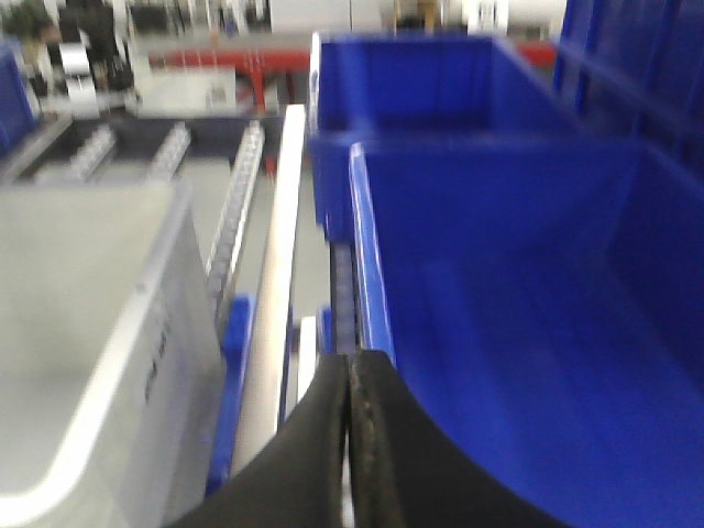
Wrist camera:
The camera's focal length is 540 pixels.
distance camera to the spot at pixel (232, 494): 0.073 metres.
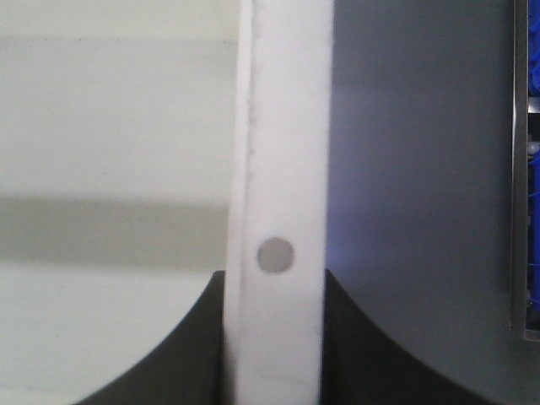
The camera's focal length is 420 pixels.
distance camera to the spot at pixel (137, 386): 0.067 metres.
